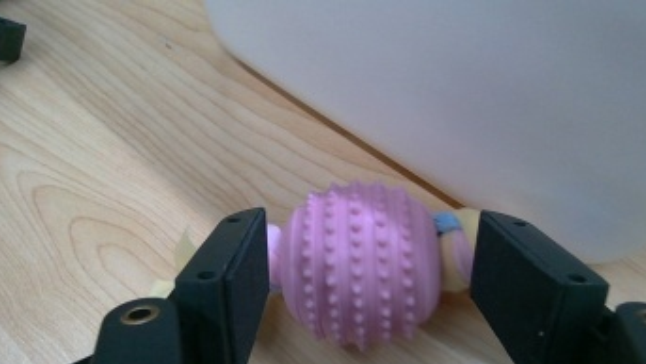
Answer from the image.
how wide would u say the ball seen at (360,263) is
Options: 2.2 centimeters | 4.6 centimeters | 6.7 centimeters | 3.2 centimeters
4.6 centimeters
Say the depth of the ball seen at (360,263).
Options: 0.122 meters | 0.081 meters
0.122 meters
